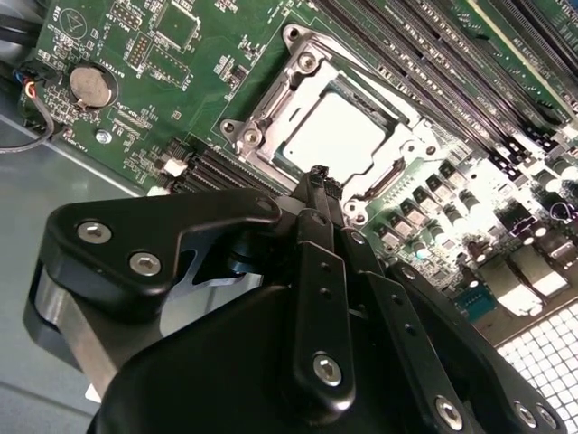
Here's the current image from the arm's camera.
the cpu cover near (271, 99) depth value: 17.5 cm.
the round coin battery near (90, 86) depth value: 17.4 cm.
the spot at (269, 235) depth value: 11.1 cm.
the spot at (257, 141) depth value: 18.6 cm.
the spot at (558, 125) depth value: 16.9 cm.
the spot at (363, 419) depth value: 6.4 cm.
